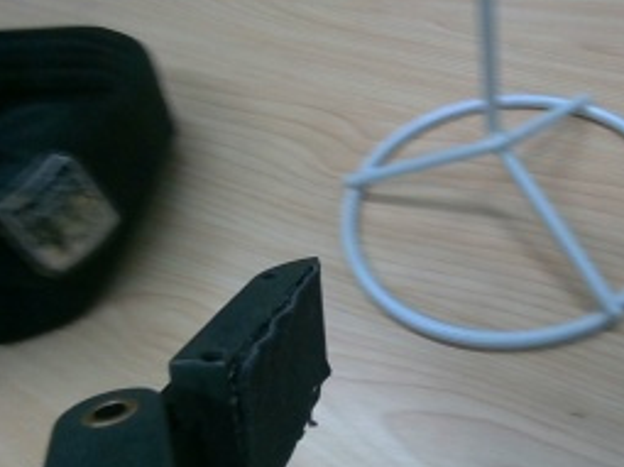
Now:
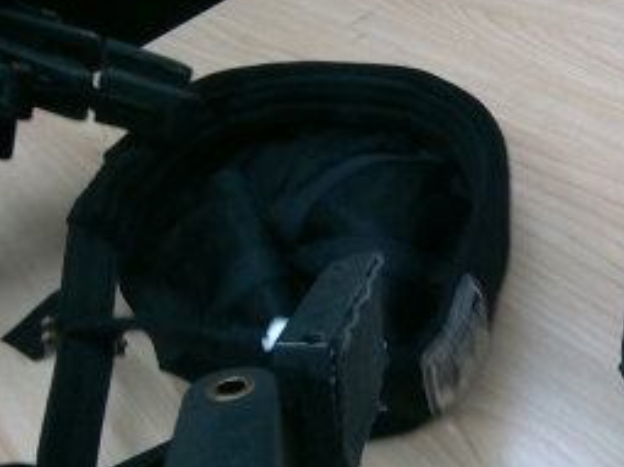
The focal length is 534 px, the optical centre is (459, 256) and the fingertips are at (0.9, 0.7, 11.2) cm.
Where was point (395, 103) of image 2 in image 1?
[80, 62]
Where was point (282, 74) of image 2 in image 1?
out of view
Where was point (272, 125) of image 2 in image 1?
out of view
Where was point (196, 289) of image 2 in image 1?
out of view
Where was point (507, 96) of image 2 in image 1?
[212, 54]
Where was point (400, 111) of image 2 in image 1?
[84, 66]
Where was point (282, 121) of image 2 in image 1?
out of view
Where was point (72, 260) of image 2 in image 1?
out of view
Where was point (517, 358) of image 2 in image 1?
[181, 248]
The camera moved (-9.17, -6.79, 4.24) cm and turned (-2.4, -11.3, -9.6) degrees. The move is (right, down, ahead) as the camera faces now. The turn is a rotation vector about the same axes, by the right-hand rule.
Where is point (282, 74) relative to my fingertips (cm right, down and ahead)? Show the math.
Same point in image 1: out of view, so can't triangulate
Depth ≈ 27.6 cm
Right of the camera = (x − centre x) × depth ÷ focal length = (282 − 459) × 27.6 ÷ 534 = -9.1 cm
Down from the camera = (y − centre y) × depth ÷ focal length = (74 − 256) × 27.6 ÷ 534 = -9.4 cm
Offset = (right, down, depth) − fingertips = (-9.1, -9.4, 27.6) − (0.9, 0.7, 11.2) = (-10.0, -10.1, 16.4) cm
Would the fingertips close on that exact spot? no
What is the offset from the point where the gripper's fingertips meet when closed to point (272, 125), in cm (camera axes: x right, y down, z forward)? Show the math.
Same point in image 1: out of view, so can't triangulate
Depth ≈ 28.6 cm
Right of the camera = (x − centre x) × depth ÷ focal length = (272 − 459) × 28.6 ÷ 534 = -10.0 cm
Down from the camera = (y − centre y) × depth ÷ focal length = (125 − 256) × 28.6 ÷ 534 = -7.0 cm
Offset = (right, down, depth) − fingertips = (-10.0, -7.0, 28.6) − (0.9, 0.7, 11.2) = (-10.9, -7.7, 17.4) cm
Would the fingertips close on that exact spot? no
